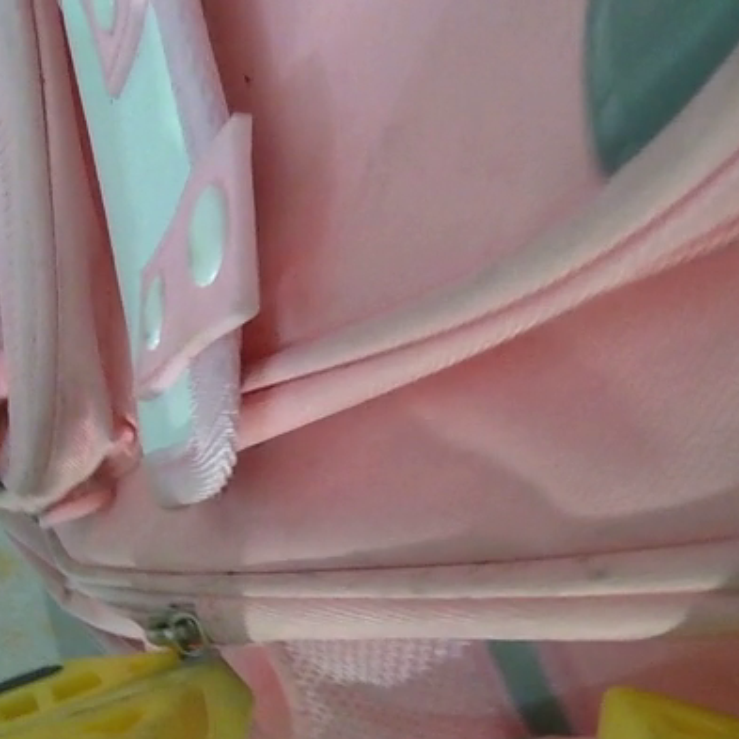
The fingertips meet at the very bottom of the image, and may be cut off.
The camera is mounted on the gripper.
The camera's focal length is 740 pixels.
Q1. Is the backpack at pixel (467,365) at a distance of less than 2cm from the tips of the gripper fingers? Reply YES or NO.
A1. NO

